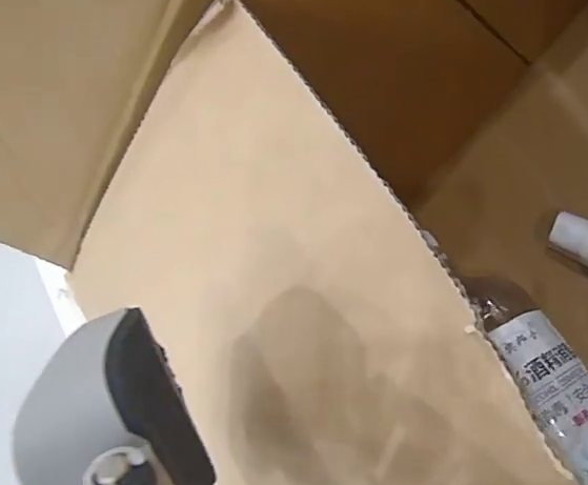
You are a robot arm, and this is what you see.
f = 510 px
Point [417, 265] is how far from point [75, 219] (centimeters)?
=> Roughly 15.0 centimeters.
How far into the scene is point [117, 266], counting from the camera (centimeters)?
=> Roughly 19.4 centimeters.
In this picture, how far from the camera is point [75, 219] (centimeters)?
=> Somewhere near 20.9 centimeters.
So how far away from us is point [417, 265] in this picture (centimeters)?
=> Approximately 10.4 centimeters.
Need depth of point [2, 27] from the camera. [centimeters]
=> Close to 16.3 centimeters.
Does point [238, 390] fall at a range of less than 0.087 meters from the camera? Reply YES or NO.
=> NO
